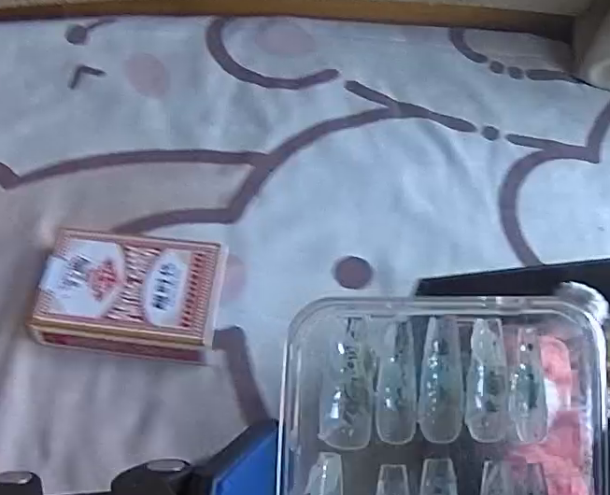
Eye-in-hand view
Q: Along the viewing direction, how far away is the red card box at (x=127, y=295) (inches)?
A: 12.8 inches from the camera.
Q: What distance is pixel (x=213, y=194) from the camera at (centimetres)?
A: About 38.9 centimetres.
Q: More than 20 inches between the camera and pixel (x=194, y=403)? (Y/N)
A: N.
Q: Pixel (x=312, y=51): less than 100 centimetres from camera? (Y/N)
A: Y.
